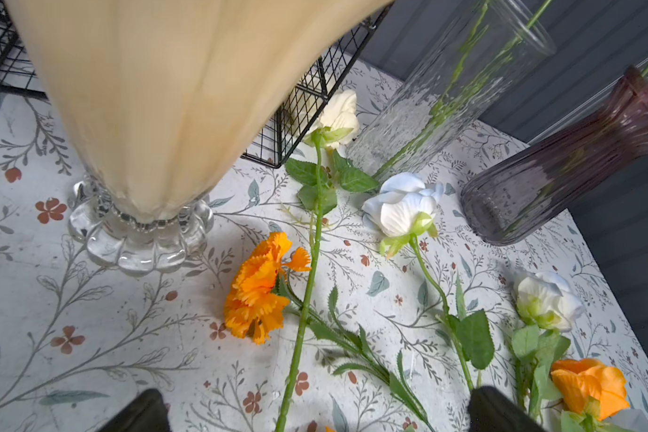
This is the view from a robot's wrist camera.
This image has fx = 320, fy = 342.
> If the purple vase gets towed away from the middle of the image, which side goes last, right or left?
left
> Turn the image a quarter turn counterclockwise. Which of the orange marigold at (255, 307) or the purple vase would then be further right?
the orange marigold
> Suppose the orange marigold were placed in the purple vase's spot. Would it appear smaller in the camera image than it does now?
yes
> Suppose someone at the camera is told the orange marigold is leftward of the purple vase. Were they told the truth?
yes
